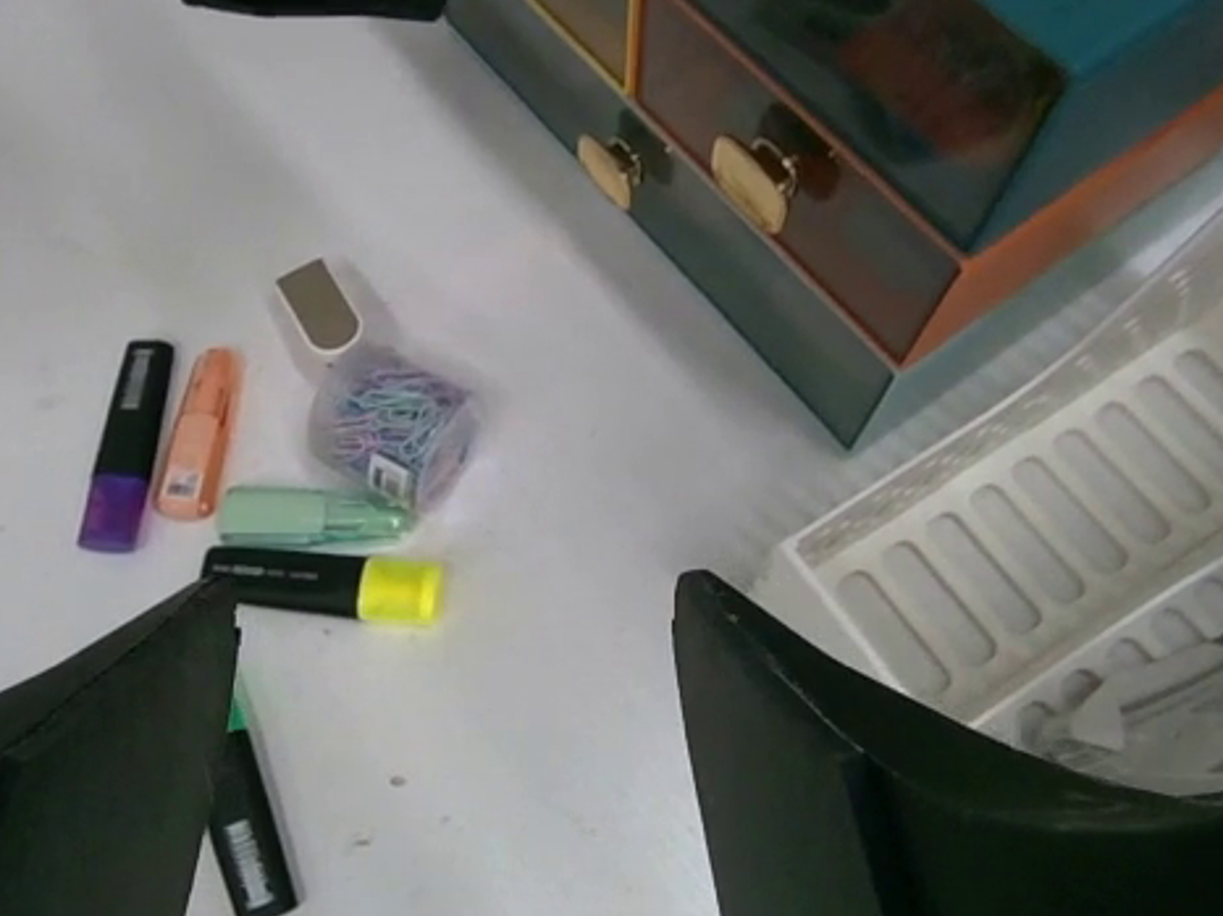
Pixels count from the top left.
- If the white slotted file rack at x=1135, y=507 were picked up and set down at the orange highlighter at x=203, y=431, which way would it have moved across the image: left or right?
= left
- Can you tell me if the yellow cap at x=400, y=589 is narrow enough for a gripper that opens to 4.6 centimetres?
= yes
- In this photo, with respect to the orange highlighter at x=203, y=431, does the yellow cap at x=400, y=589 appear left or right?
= right
